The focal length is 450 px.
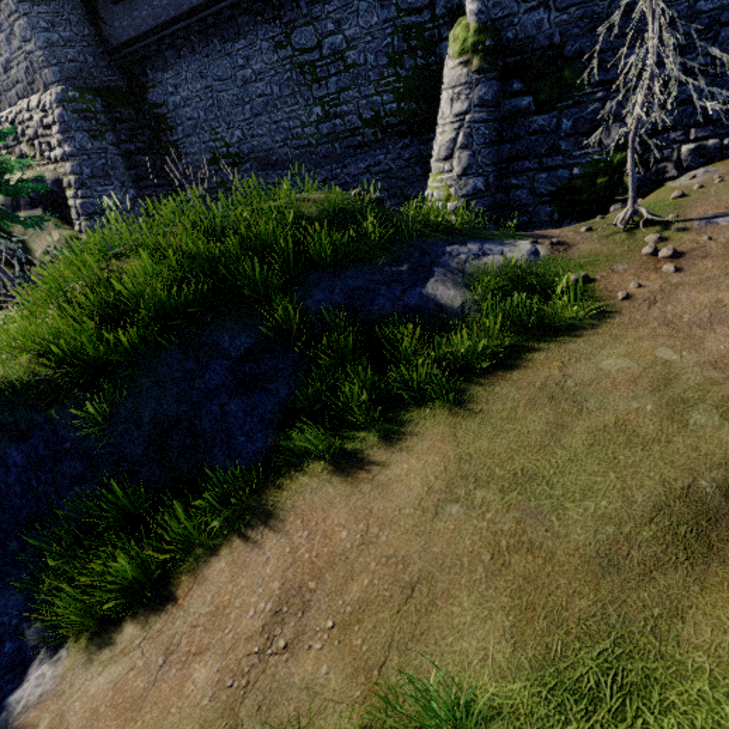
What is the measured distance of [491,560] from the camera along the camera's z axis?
4.45m

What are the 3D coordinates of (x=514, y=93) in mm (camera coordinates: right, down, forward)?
(4336, -7708, 13093)

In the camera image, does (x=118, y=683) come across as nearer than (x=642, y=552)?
No

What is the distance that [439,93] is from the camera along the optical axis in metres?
17.7

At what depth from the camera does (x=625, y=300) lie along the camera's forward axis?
24.9ft

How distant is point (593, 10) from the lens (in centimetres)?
1181

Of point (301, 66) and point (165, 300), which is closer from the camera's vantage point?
point (165, 300)

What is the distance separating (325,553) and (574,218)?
480 inches

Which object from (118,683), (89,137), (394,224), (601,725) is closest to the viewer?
(601,725)

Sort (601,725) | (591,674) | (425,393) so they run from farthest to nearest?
(425,393)
(591,674)
(601,725)

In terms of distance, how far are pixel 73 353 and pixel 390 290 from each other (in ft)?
17.1

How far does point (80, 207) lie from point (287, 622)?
25.0 metres

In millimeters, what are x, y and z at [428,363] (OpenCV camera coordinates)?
(1112, 8, 7618)

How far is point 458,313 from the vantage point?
8312 mm

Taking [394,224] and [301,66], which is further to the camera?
[301,66]

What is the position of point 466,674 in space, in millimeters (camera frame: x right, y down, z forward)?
(890, 2696, 3701)

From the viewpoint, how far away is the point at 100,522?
6615mm

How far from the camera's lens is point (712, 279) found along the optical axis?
7251mm

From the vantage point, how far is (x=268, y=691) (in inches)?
167

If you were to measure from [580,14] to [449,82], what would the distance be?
144 inches

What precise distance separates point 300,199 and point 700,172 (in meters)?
10.3

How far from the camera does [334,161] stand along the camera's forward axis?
21329mm

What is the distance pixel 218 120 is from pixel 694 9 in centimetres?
1996
